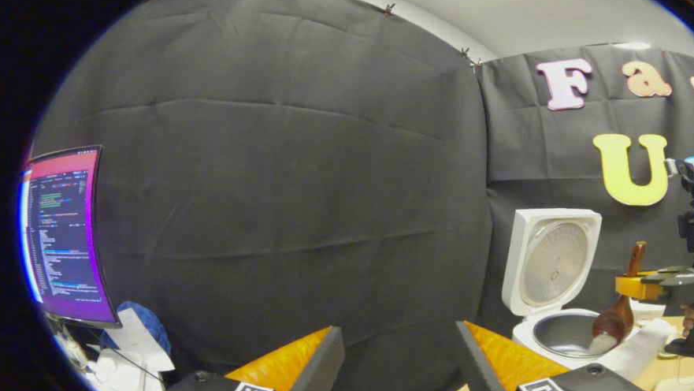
I'd like the distance from the camera to the spot at pixel (306,230). Measure in millimetres. No need to be exact.

645 millimeters

How far is the spot at pixel (372,299) from me, looking through this camera, in millimetres? No need to be exact.

732 millimeters

From this vantage point, how far off is the spot at pixel (302,312), in millimetres? No need to be exact.

618 millimeters

I'd like to know which is nearer the camera: the spot at pixel (254,121) or the spot at pixel (380,228).

The spot at pixel (254,121)

I need to know which of the spot at pixel (472,47) and the spot at pixel (376,212) is farther from the camera.

The spot at pixel (472,47)

From the spot at pixel (306,230), how far is the spot at pixel (254,121), in millimetres? No need to be exact.

348 millimeters

How far off is the spot at pixel (372,299) from the spot at pixel (472,47), in millimetres? No need to be exact.

3409 millimeters

